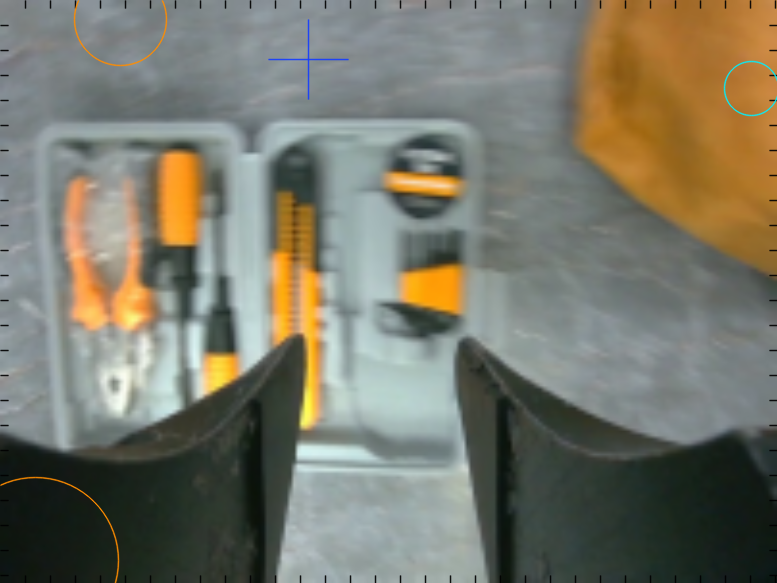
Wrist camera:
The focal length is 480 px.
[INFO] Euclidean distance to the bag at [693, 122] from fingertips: 0.181 m.
